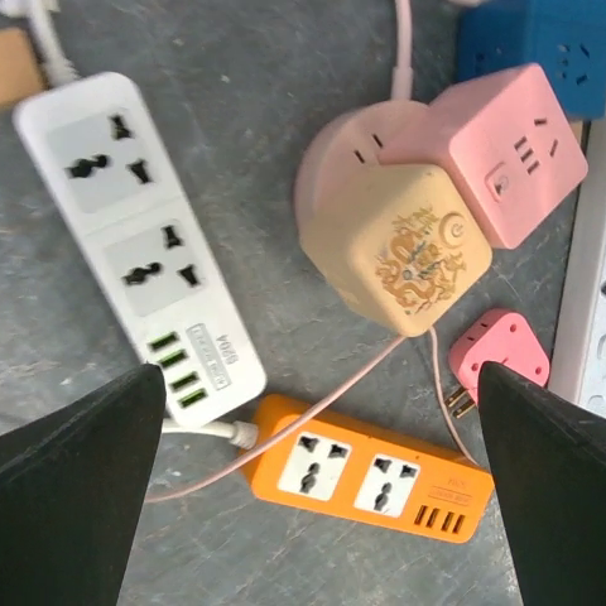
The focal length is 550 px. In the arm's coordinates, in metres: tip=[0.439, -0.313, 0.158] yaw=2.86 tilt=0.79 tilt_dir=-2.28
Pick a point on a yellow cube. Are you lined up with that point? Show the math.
Yellow cube: pixel (397, 246)
Going straight down, the gripper lands at: (224, 305)
Gap right in the picture ≈ 0.057 m
Gap up in the picture ≈ 0.029 m
Picture right, in the arm's axes = (cos(yaw), sin(yaw)) = (cos(2.86), sin(2.86)) = (-0.961, 0.278)
Picture up, in the arm's axes = (-sin(yaw), cos(yaw)) = (-0.278, -0.961)
Move = gap right × picture right + gap up × picture up = 0.057 × (-0.961, 0.278) + 0.029 × (-0.278, -0.961) = (-0.063, -0.012) m
Target = tip + move = (0.439, -0.313) + (-0.063, -0.012) = (0.376, -0.325) m
Length of the move = √((-0.063)² + (-0.012)²) = 0.064 m
Lined up (within 0.02 m)? 0.064 ≥ 0.02, so no
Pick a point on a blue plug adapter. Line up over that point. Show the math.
Blue plug adapter: pixel (515, 32)
Going straight down, the gripper lands at: (224, 305)
Gap right in the picture ≈ 0.143 m
Gap up in the picture ≈ 0.129 m
Picture right, in the arm's axes = (cos(yaw), sin(yaw)) = (cos(2.86), sin(2.86)) = (-0.961, 0.278)
Picture up, in the arm's axes = (-sin(yaw), cos(yaw)) = (-0.278, -0.961)
Move = gap right × picture right + gap up × picture up = 0.143 × (-0.961, 0.278) + 0.129 × (-0.278, -0.961) = (-0.173, -0.084) m
Target = tip + move = (0.439, -0.313) + (-0.173, -0.084) = (0.266, -0.397) m
Length of the move = √((-0.173)² + (-0.084)²) = 0.192 m
Already lined up (within 0.02 m)? 0.192 ≥ 0.02, so no
